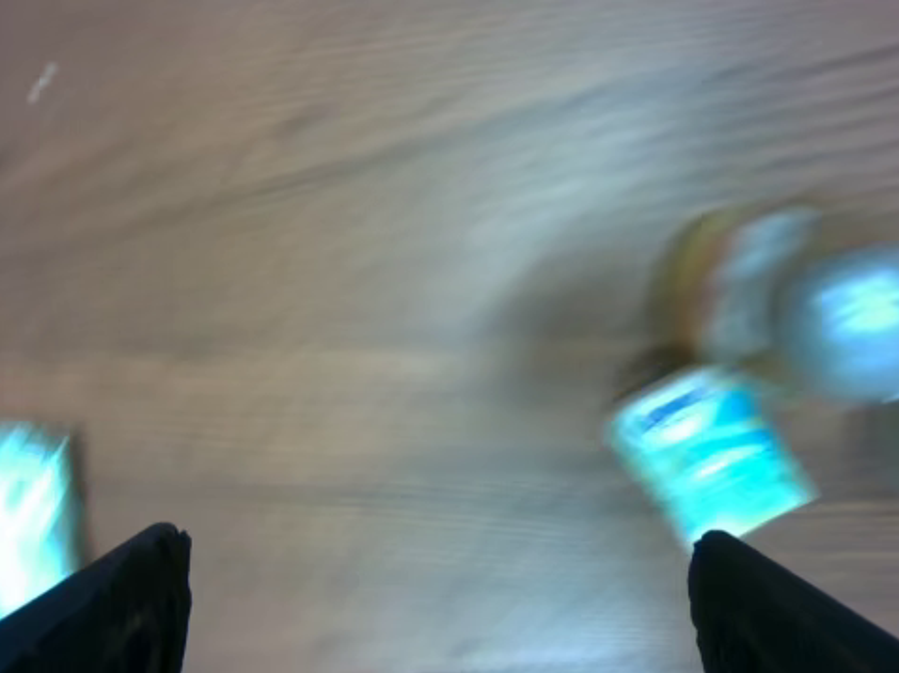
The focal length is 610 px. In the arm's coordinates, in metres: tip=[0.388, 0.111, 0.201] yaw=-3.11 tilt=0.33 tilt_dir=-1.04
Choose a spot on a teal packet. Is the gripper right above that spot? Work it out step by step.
Teal packet: pixel (693, 438)
Where the gripper would land: (526, 349)
Error right in the picture ≈ 0.074 m
Error up in the picture ≈ -0.032 m
Picture right, in the arm's axes = (cos(yaw), sin(yaw)) = (cos(-3.11), sin(-3.11)) = (-1.000, -0.032)
Picture up, in the arm's axes = (-sin(yaw), cos(yaw)) = (0.032, -1.000)
Move = error right × picture right + error up × picture up = 0.074 × (-1.000, -0.032) + (-0.032) × (0.032, -1.000) = (-0.075, 0.030) m
Goal = tip + move = (0.388, 0.111) + (-0.075, 0.030) = (0.313, 0.141) m
Distance to move = √((-0.075)² + 0.030²) = 0.081 m
Lined up (within 0.02 m)? 0.081 ≥ 0.02, so no
